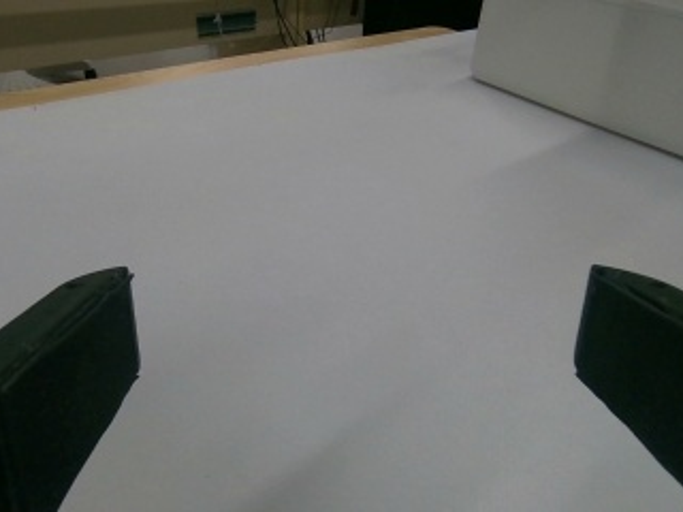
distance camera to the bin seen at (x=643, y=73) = 362 millimeters
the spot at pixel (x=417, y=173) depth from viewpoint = 315 millimeters
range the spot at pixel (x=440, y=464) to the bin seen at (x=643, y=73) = 349 millimeters
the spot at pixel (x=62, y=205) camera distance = 248 millimeters
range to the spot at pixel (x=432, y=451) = 162 millimeters
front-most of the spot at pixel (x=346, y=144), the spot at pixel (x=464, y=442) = The spot at pixel (x=464, y=442)
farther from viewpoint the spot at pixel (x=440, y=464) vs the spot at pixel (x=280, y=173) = The spot at pixel (x=280, y=173)
